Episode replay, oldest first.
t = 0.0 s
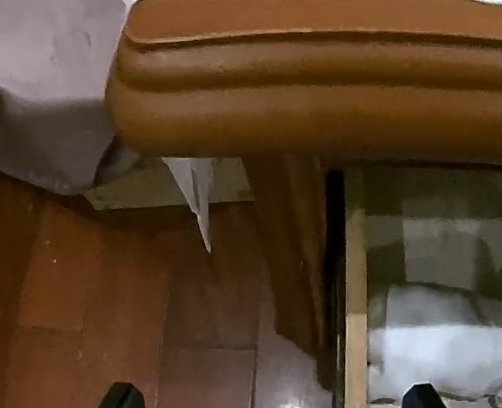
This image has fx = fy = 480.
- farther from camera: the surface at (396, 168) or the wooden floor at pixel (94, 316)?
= wooden floor at pixel (94, 316)
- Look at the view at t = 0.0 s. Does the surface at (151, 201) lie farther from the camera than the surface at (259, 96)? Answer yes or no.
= yes
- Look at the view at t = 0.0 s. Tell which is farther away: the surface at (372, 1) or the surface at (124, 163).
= surface at (124, 163)
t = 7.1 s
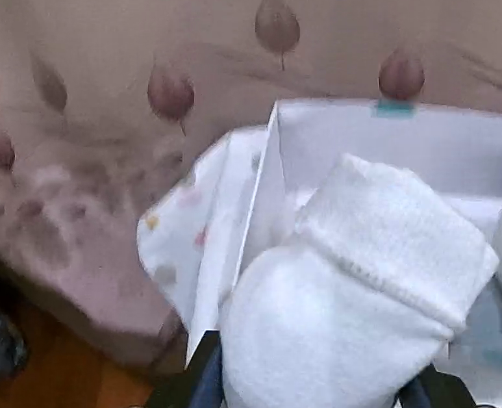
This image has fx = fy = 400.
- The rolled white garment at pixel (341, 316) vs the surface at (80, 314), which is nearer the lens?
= rolled white garment at pixel (341, 316)
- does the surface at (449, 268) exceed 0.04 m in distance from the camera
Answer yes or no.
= yes
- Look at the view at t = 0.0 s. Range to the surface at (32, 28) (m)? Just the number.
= 0.421
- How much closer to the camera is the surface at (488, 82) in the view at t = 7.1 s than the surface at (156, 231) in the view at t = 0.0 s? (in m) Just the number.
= 0.208
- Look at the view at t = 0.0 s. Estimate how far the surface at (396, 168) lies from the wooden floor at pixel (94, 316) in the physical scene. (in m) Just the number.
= 0.444
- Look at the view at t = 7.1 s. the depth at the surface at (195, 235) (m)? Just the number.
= 0.524
